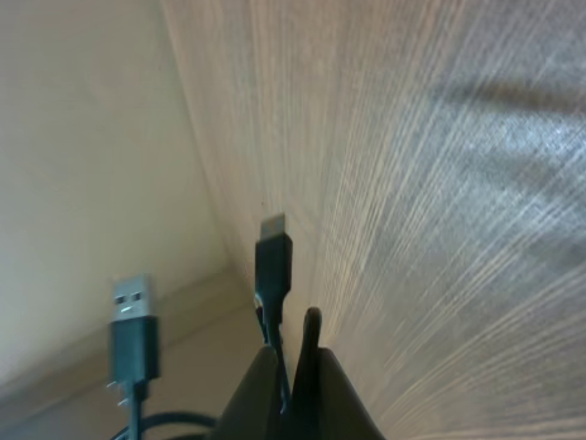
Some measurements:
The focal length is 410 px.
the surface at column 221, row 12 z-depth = 31 cm
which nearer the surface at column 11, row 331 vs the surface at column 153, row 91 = the surface at column 153, row 91
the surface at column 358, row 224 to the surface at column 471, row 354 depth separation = 5 cm
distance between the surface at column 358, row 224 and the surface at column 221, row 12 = 19 cm
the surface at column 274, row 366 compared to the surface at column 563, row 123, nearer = the surface at column 274, row 366
